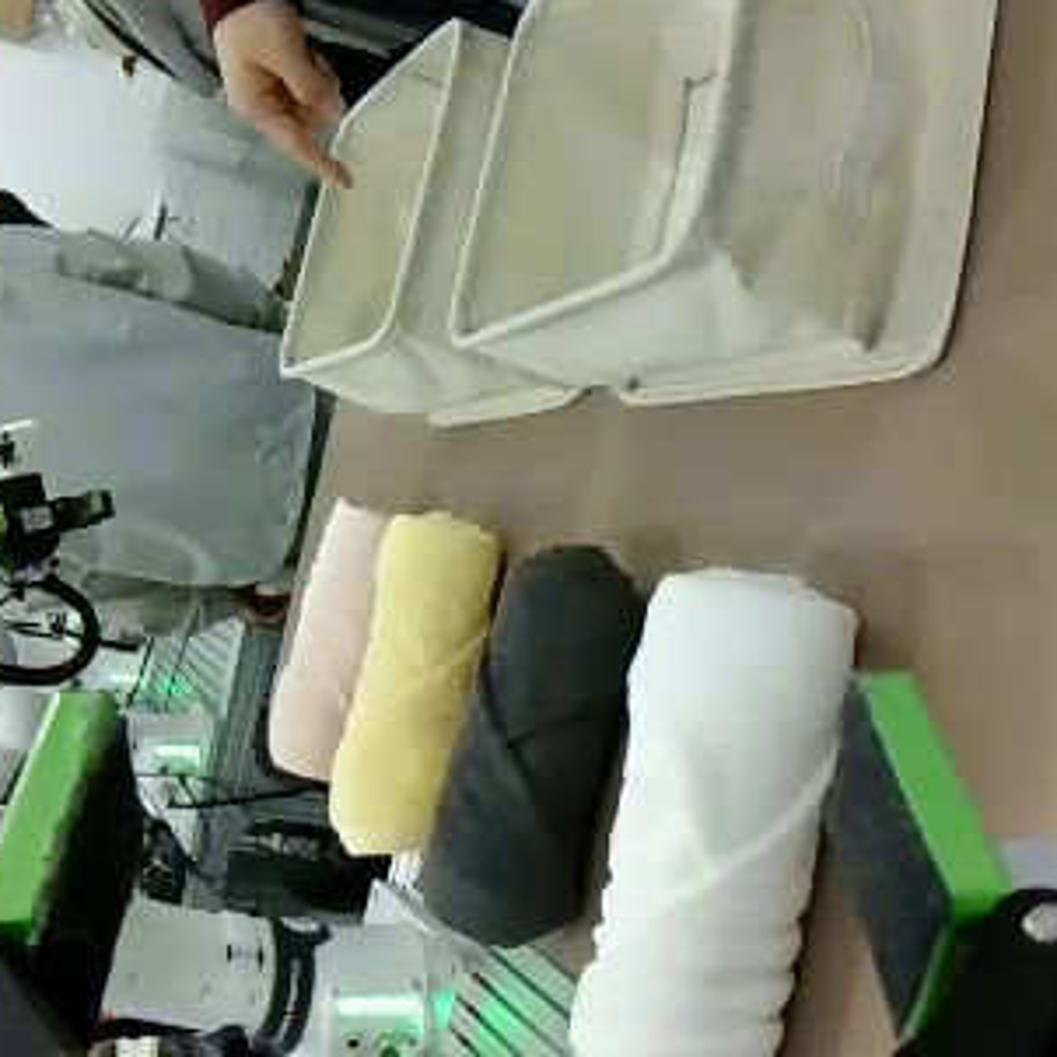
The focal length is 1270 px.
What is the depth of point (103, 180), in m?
4.818
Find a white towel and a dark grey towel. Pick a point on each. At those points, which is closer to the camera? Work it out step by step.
White towel: at (743, 652), depth ≈ 47.0 cm
Dark grey towel: at (519, 810), depth ≈ 61.3 cm
Depths: 47.0 < 61.3
Closer: white towel
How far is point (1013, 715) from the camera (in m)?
0.417
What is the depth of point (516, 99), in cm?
73.3
